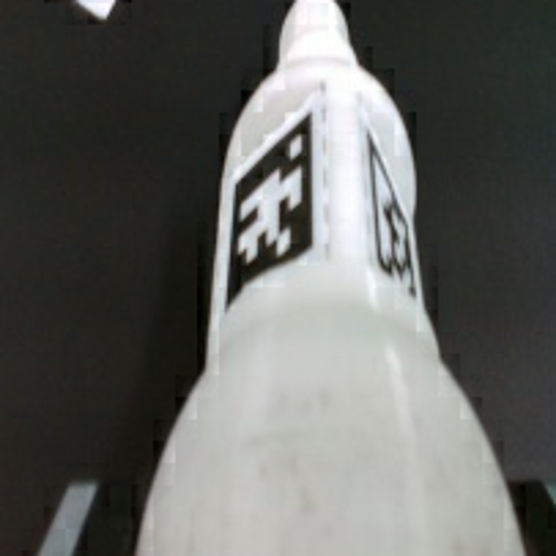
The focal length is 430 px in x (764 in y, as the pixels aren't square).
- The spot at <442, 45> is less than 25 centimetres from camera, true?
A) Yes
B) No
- A
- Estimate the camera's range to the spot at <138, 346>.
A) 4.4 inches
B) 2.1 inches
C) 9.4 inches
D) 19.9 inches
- A
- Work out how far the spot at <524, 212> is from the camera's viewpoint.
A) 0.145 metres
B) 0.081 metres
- A
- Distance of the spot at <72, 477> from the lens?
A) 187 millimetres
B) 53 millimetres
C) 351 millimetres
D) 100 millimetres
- D
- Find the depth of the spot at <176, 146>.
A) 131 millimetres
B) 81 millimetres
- A
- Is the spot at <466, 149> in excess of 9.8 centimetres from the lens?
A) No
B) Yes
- B
